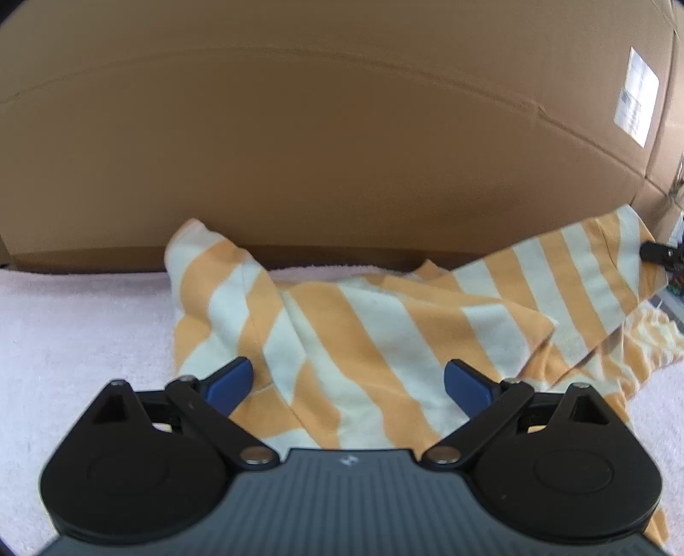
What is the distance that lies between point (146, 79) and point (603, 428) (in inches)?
9.61

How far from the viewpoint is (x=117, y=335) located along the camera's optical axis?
15.7 centimetres

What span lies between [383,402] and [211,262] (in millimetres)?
119

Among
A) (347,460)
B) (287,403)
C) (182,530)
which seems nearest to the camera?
(182,530)

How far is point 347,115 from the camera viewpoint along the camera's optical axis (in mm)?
168

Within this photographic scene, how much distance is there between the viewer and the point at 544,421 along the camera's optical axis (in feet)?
0.274

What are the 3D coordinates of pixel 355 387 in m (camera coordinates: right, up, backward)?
(0.002, -0.051, -0.152)

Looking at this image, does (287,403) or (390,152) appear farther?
(390,152)

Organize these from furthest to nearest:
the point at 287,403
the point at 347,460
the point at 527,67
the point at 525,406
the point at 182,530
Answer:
the point at 527,67, the point at 287,403, the point at 525,406, the point at 347,460, the point at 182,530

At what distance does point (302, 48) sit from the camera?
136 mm

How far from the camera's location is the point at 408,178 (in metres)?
0.205

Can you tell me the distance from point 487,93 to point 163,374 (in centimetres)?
25.7

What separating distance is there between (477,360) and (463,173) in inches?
5.06

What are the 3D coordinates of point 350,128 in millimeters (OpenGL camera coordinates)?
(-1, 92, -174)

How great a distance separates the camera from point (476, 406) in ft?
0.353

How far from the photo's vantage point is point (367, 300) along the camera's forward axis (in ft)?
0.577

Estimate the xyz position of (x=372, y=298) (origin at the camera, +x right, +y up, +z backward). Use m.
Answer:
(0.011, -0.008, -0.176)

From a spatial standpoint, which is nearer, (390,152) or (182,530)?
(182,530)

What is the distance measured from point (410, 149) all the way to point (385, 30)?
0.080m

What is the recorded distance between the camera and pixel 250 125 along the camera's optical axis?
6.31 inches

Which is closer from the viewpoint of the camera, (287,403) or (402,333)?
(287,403)

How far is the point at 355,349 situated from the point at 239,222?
0.114 meters

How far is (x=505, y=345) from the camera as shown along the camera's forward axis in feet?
0.538
